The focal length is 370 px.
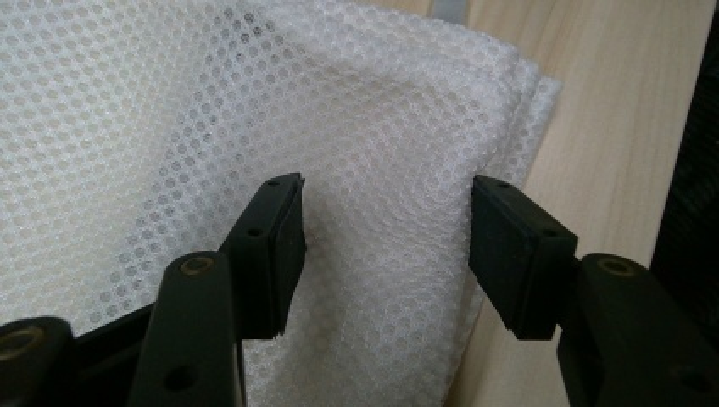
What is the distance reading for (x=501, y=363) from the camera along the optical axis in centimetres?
11.2

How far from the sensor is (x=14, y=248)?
0.368ft

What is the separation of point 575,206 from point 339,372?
0.296ft

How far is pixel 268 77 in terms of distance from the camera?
117 millimetres

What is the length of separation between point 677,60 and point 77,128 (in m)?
0.207

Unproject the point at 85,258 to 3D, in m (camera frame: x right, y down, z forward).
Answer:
(-0.081, 0.016, 0.108)

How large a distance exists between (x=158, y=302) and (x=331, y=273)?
0.049 meters

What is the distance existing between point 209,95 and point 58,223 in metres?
0.065

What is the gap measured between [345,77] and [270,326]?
0.068m

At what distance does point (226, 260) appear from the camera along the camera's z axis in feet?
0.231

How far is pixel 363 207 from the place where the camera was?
10.3 centimetres

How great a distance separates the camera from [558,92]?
12.4cm

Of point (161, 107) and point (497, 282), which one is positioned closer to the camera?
point (497, 282)

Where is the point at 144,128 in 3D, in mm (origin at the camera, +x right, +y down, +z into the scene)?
(-74, -26, 126)

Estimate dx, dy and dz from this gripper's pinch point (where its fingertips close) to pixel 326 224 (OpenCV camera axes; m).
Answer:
(-0.019, 0.004, -0.008)

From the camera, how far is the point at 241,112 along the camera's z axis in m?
0.112

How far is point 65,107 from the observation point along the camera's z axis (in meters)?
0.126

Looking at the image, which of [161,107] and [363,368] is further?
[161,107]

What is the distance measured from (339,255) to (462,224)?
0.034 m

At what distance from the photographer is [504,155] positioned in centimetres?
11.9

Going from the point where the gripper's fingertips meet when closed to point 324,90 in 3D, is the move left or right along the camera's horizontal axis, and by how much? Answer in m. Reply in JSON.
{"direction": "left", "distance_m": 0.020}

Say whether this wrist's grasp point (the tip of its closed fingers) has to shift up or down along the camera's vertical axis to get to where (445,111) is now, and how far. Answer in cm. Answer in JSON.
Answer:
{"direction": "up", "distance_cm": 2.7}

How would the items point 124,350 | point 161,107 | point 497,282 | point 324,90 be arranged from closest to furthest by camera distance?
point 124,350 < point 497,282 < point 324,90 < point 161,107

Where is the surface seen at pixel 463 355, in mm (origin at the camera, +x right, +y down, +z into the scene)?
(32, 46, 113)

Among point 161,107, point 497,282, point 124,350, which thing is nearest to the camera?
point 124,350

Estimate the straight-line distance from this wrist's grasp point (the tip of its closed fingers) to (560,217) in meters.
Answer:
0.055

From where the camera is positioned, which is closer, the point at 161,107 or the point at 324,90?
the point at 324,90
